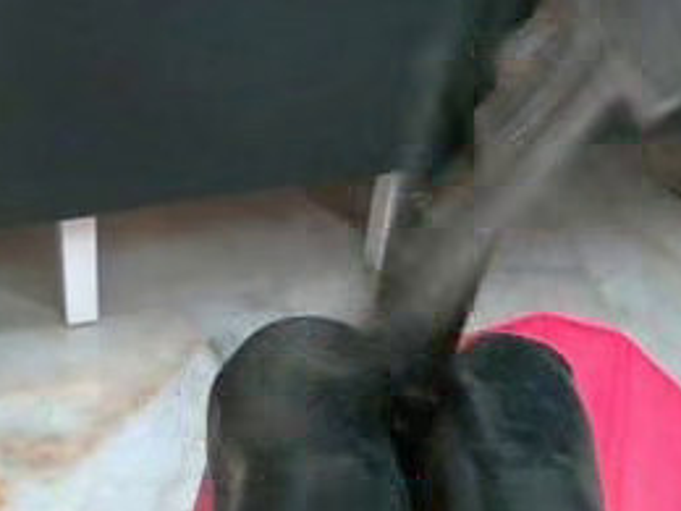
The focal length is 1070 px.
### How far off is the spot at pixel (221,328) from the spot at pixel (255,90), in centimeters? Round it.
34 centimeters.

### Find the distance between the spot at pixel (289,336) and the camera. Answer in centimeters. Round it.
9 centimeters.

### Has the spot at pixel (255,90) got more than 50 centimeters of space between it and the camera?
Yes.

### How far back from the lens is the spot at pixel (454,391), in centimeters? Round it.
9 centimeters.

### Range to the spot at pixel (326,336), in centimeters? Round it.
9 centimeters.

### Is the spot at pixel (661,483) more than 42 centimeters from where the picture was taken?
Yes.

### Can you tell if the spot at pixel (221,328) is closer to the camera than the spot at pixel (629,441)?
No.

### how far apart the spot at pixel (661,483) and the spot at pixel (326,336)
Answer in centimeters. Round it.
49 centimeters.

